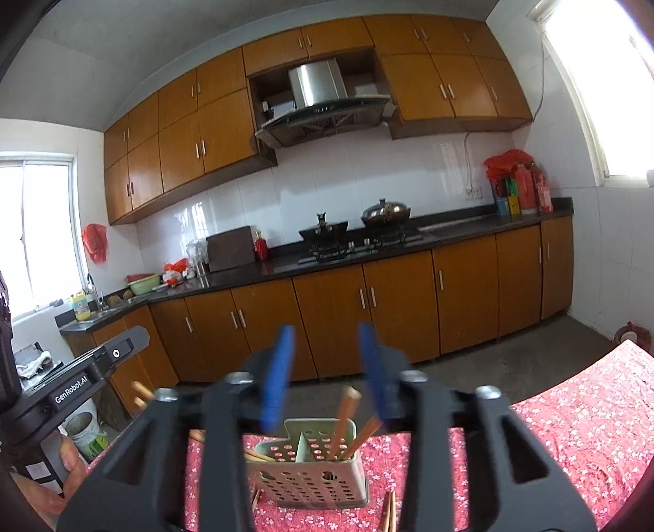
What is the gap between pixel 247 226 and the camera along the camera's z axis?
1.864m

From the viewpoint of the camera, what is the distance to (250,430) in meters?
0.061

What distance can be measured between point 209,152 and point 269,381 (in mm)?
1761

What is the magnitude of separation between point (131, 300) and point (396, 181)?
7.492 feet

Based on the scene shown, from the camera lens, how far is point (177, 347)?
1.538 meters

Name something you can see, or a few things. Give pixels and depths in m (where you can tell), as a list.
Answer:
- holder (315, 474): 0.195 m
- bucket (88, 434)

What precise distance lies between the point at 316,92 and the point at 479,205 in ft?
4.743

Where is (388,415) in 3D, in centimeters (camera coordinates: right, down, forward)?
(1.8, 4.2, 6.2)

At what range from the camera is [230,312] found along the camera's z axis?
1.419 metres

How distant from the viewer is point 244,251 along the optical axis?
186.8 centimetres

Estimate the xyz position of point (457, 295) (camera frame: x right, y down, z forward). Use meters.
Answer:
(0.731, 0.164, 1.272)

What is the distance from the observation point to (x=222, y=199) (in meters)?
1.886

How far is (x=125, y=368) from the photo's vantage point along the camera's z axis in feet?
3.690

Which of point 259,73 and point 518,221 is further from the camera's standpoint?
point 259,73

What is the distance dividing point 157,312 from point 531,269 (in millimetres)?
2521

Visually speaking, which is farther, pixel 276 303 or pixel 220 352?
pixel 220 352

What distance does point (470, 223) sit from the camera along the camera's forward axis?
58.22 inches

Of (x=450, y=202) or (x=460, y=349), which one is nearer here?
(x=460, y=349)
